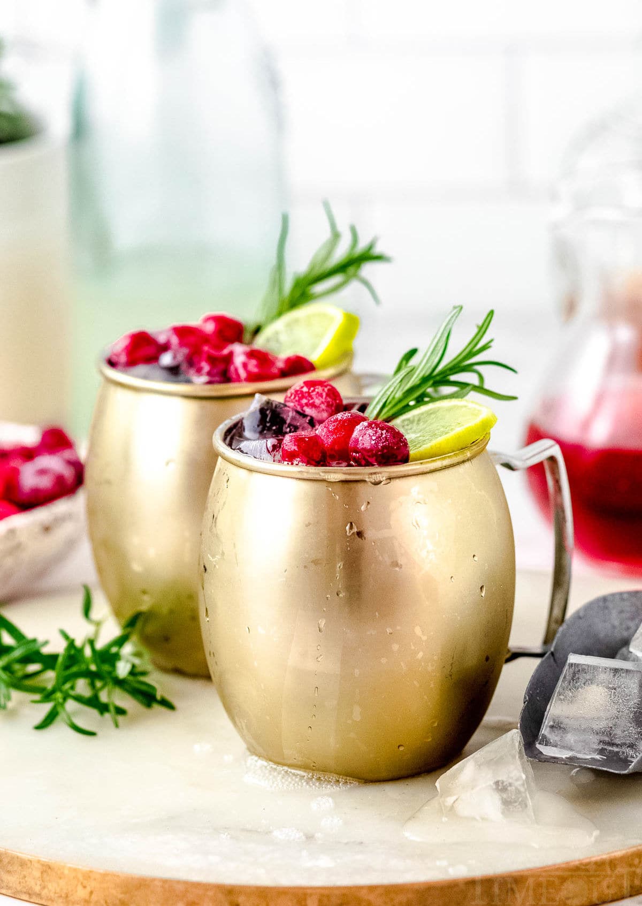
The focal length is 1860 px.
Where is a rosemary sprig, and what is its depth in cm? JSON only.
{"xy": [438, 372], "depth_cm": 54.2}
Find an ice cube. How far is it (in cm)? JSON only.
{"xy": [491, 784], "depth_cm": 50.8}
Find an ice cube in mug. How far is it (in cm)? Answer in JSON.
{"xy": [273, 419], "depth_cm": 53.0}
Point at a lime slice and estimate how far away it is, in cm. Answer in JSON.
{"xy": [312, 333], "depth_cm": 61.4}
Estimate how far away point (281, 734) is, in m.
0.53
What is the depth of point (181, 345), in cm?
59.2
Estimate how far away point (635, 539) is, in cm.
68.4
